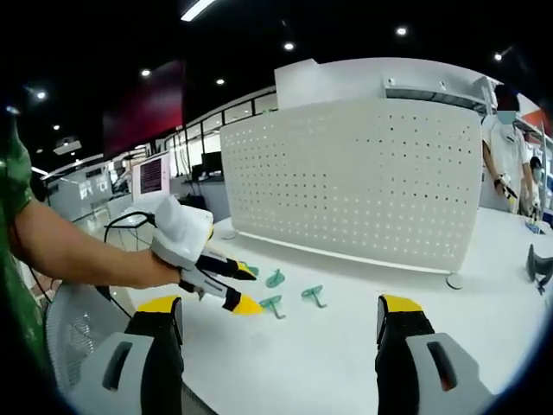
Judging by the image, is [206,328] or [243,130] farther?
[243,130]

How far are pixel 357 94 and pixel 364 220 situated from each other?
104.17 inches

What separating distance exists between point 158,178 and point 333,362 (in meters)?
0.934

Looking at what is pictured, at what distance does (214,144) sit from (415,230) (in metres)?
5.139

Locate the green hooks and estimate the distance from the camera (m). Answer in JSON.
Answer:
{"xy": [312, 292], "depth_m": 0.320}

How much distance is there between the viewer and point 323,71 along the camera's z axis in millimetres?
2165

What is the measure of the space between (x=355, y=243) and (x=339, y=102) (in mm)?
323

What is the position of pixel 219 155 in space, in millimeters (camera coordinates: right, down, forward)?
(-996, -969, 2791)

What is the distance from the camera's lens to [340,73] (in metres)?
2.067

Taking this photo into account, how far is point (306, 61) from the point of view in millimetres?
2145

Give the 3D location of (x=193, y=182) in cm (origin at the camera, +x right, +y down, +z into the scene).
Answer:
(-133.5, -48.5, 260.7)

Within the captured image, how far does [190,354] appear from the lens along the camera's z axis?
198 mm

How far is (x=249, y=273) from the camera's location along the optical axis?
0.984 ft

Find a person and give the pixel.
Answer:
(505, 156)

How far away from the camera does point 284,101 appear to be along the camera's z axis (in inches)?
99.88

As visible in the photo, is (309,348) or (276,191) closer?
(309,348)

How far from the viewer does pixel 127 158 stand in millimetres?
3965

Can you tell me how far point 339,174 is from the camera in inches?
14.89

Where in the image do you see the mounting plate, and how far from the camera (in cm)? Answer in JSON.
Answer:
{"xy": [354, 181], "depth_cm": 36.3}

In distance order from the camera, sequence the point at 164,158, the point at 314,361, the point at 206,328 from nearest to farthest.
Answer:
1. the point at 314,361
2. the point at 206,328
3. the point at 164,158
